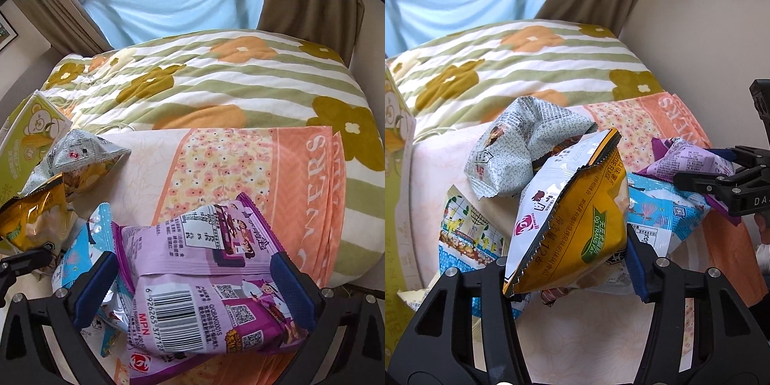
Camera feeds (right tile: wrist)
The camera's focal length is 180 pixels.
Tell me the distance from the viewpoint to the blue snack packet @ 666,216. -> 132 mm
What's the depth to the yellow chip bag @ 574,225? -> 88 mm
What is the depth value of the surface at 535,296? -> 160 mm
